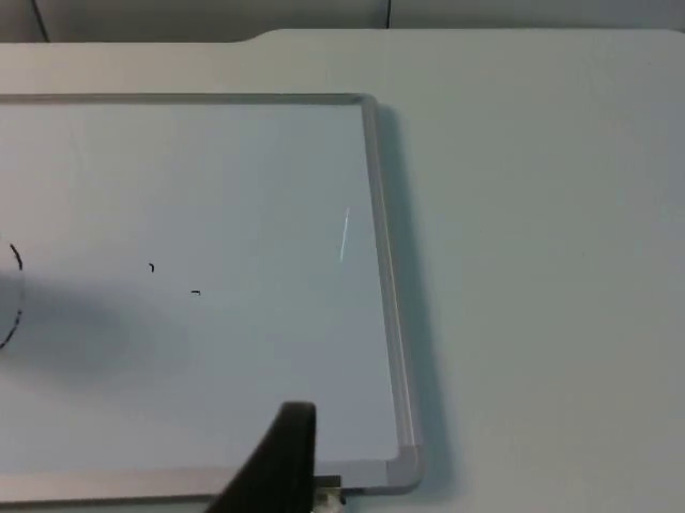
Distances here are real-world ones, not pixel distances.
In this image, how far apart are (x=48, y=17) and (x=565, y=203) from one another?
0.605 meters

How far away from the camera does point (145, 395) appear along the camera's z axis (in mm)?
419

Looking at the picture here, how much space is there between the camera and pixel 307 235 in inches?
20.22

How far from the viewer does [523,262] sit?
50.9cm

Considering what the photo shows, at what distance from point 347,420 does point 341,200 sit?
0.202 metres

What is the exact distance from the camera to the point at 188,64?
0.680 metres

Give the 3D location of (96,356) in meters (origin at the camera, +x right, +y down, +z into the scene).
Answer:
(-0.162, 0.054, 0.437)

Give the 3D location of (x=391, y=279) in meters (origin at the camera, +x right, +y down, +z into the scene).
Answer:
(0.037, 0.003, 0.488)

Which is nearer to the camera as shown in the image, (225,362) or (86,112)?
(225,362)

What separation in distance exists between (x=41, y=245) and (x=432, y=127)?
0.356m

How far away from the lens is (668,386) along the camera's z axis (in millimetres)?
439

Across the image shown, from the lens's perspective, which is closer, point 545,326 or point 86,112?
point 545,326

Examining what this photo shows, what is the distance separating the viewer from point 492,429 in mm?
415

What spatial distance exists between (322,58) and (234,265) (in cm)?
30.8

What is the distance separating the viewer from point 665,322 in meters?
0.474

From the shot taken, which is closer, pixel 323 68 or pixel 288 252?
pixel 288 252

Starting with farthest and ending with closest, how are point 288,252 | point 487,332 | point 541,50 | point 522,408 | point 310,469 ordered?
point 541,50 → point 288,252 → point 487,332 → point 522,408 → point 310,469

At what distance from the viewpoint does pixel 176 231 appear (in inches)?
20.20

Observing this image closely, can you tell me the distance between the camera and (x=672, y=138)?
61.7cm

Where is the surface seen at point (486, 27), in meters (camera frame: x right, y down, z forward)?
(0.169, -0.290, 0.768)

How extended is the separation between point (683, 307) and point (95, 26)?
677 mm

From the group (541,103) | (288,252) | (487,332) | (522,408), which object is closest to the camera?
(522,408)

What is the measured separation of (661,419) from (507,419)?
0.099m
